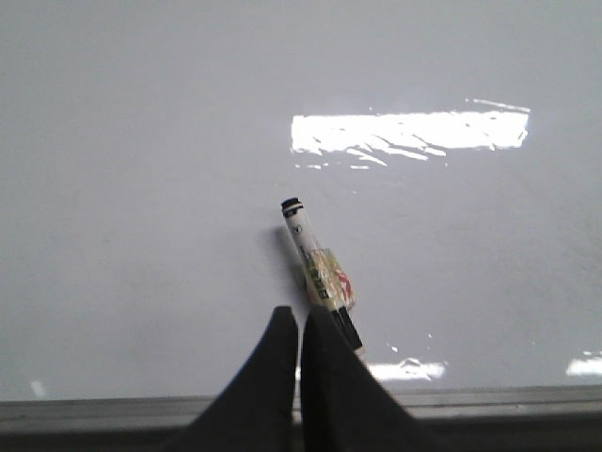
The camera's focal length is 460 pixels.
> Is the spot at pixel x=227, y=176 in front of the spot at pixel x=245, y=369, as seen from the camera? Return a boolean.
False
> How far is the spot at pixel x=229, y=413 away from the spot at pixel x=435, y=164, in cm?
About 32.2 cm.
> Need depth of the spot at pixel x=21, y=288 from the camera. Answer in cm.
About 30.0 cm.
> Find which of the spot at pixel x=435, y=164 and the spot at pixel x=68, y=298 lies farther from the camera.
The spot at pixel x=435, y=164.
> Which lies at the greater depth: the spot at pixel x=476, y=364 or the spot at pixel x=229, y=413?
The spot at pixel x=476, y=364.
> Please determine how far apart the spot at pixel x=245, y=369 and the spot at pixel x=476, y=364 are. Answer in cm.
About 28.1 cm.
